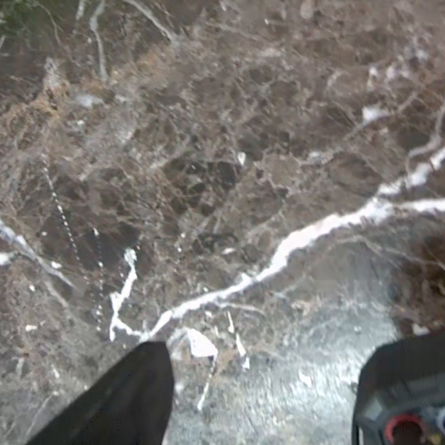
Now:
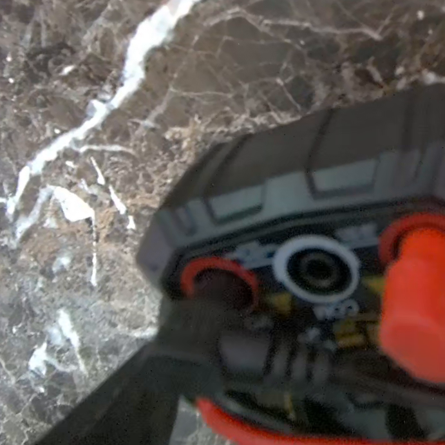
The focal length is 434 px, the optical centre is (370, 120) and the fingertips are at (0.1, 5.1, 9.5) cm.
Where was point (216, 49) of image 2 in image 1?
[342, 257]
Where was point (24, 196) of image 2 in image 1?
[159, 332]
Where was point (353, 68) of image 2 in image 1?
[429, 283]
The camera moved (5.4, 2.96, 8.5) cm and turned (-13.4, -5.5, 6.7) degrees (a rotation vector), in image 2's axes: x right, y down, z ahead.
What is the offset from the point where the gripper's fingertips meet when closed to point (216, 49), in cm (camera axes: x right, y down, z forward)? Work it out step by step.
In image 1: (342, 257)
Lens distortion: small
Without the rotation = (342, 257) rotated by (13.4, 5.5, -6.7) degrees = (394, 151)
Parallax in x = 394 - 216 = 178 px
Pixels from centre = 394 - 370 = 24 px
Depth = (focal length × move right - pixels from centre × move ahead) / parallax = (434 × 5.4 - 24 × 8.5) / 178 = (2343.6 - 204) / 178 = 2139.6 / 178 = 12.0 cm
Right of the camera ≈ -4.3 cm
Down from the camera ≈ -1.8 cm
From the fingertips = (right, down, depth) - fingertips = (-4.3, -1.8, 12.0) - (0.1, 5.1, 9.5) = (-4.4, -6.9, 2.5) cm
Between the fingers? no
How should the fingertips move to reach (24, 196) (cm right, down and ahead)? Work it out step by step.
In image 1: (159, 332)
Lens distortion: small
Without the rotation = (159, 332) rotated by (13.4, 5.5, -6.7) degrees = (240, 230)
Parallax in x = 240 - 24 = 216 px
Pixels from centre = 240 - 370 = -130 px
Depth = (focal length × move right - pixels from centre × move ahead) / parallax = (434 × 5.4 - (-130) × 8.5) / 216 = (2343.6 - (-1105)) / 216 = 3448.6 / 216 = 16.0 cm
Right of the camera ≈ -12.8 cm
Down from the camera ≈ 2.6 cm
From the fingertips = (right, down, depth) - fingertips = (-12.8, 2.6, 16.0) - (0.1, 5.1, 9.5) = (-12.9, -2.5, 6.5) cm
Between the fingers? no
